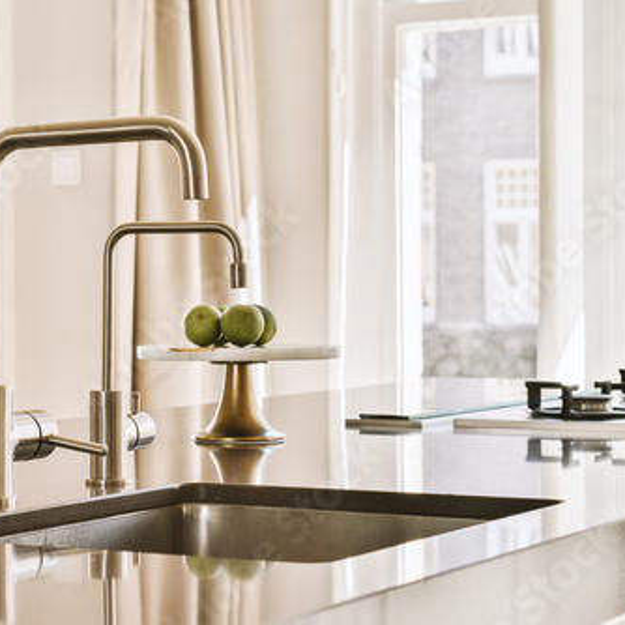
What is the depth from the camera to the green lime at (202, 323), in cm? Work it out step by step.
Opposite edges: (202, 304), (202, 347)
Actual span across the view: about 6.7 cm
Span in pixels = 347 - 304 = 43 px
Focal length: about 2170 px
Depth = focal length * actual span / span in pixels = 2170 * 6.7 / 43 = 338.1 cm
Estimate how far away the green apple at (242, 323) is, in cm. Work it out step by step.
Opposite edges: (220, 325), (264, 325)
Actual span across the view: about 6.8 cm
Span in pixels = 264 - 220 = 44 px
Depth = focal length * actual span / span in pixels = 2170 * 6.8 / 44 = 335.4 cm
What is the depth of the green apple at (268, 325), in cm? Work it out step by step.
Opposite edges: (261, 304), (262, 346)
Actual span across the view: about 6.5 cm
Span in pixels = sqrt((262 - 261)^2 + (346 - 304)^2) = 42 px
Depth = focal length * actual span / span in pixels = 2170 * 6.5 / 42 = 335.8 cm
